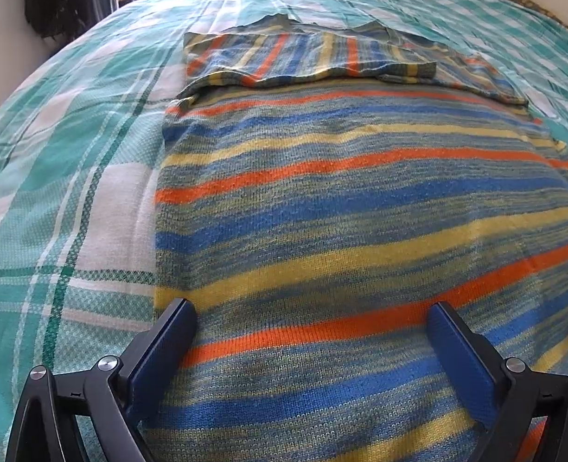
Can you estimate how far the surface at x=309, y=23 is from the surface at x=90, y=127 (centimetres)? 28.6 centimetres
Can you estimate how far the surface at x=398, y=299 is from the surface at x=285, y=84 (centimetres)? 16.3 centimetres
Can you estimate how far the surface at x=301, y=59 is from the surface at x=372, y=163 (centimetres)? 14.4 centimetres
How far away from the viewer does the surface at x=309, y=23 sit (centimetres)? 29.4 centimetres
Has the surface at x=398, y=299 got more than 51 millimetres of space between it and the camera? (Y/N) Y
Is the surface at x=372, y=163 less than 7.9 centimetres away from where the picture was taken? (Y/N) N
